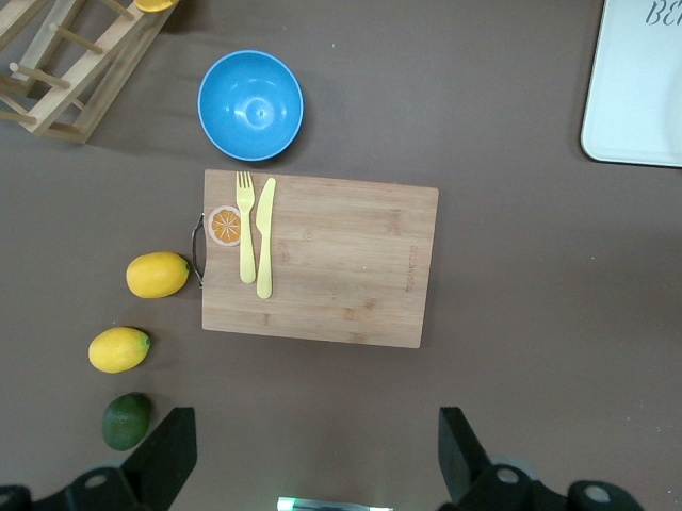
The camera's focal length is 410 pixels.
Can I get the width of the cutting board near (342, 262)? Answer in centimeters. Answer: Something like 32.4 centimeters.
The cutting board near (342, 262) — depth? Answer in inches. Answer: Maybe 23.5 inches.
